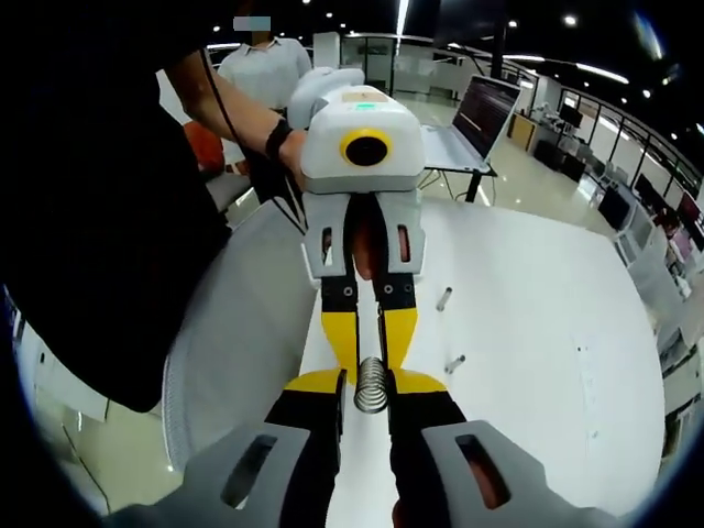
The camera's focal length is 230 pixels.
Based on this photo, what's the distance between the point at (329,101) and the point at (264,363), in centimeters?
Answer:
37.2 cm
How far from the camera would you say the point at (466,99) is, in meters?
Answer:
0.562 m
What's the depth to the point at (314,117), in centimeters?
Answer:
10.6 cm
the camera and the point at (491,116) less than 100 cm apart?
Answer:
yes
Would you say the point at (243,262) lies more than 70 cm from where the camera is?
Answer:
no
